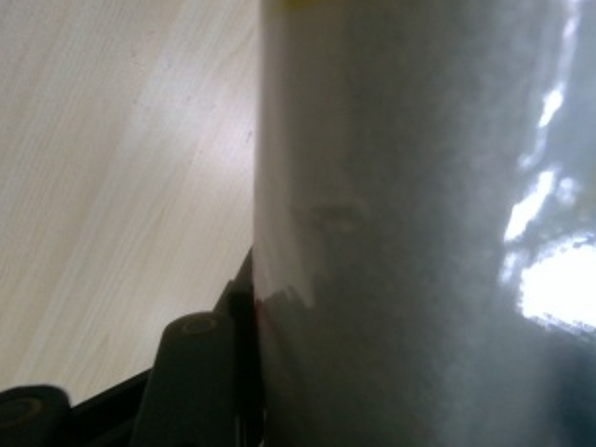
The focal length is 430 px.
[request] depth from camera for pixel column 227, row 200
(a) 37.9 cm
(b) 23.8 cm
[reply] a
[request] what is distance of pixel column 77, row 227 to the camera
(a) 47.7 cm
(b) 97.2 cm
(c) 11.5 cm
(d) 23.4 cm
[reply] d
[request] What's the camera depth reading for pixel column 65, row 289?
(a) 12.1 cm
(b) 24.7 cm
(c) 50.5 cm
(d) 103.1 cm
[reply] b
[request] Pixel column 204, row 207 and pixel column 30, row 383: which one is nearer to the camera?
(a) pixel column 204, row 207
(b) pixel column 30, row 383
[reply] b
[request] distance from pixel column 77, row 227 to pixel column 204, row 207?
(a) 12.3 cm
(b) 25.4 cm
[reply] a
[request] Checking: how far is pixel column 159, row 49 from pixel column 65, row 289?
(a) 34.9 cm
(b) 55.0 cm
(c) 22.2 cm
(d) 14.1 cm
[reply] d
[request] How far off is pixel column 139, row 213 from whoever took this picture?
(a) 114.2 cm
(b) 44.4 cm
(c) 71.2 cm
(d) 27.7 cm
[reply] d
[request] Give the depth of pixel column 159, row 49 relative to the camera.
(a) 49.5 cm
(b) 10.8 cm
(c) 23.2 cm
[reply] c
